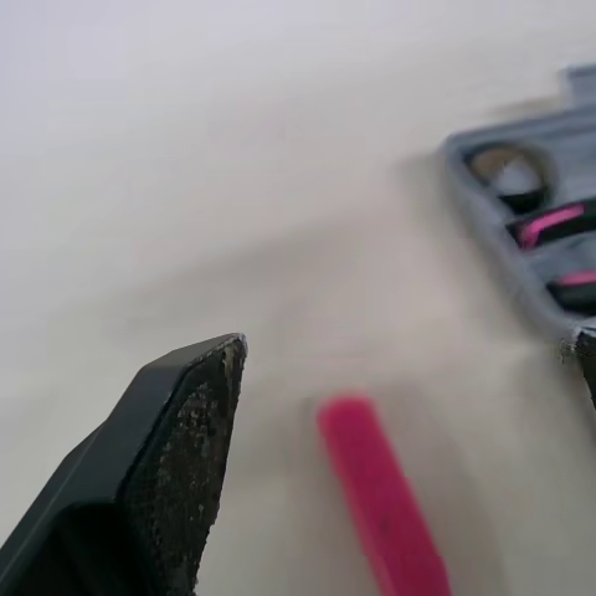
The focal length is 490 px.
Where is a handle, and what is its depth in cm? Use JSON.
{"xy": [378, 508], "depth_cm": 13.4}
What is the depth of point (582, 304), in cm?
17.0
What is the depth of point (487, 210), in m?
0.199
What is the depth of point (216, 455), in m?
0.082
